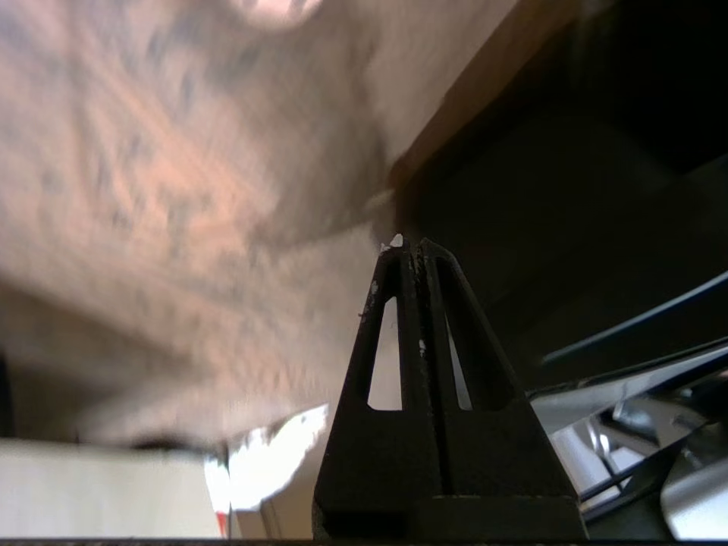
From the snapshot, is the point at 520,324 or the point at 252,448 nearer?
the point at 520,324

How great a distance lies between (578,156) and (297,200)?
0.232 meters

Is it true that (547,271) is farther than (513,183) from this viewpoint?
No

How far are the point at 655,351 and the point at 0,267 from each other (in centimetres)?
44.0

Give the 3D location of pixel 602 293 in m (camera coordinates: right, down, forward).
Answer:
(0.132, 0.011, 0.273)

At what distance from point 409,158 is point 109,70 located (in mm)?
254

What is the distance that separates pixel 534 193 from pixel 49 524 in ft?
1.381

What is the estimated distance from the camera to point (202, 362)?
65.2 cm

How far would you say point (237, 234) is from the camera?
0.449 m

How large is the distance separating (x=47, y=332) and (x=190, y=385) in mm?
269

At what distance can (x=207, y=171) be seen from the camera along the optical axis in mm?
368

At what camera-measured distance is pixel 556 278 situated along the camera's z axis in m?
0.297

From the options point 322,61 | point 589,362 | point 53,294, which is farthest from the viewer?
point 53,294

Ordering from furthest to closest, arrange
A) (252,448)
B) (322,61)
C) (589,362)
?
1. (252,448)
2. (322,61)
3. (589,362)

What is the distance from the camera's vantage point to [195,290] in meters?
0.499

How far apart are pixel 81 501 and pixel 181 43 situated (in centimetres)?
35.6

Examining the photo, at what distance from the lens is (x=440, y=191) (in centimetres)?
40.9

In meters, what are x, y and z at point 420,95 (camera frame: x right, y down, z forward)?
(0.044, -0.140, 0.391)

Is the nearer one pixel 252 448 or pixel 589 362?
pixel 589 362

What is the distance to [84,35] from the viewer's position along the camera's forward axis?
25.4cm

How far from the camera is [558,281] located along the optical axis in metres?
0.294

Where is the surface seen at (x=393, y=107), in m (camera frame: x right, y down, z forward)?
(0.023, -0.130, 0.390)

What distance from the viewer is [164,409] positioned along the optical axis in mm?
746
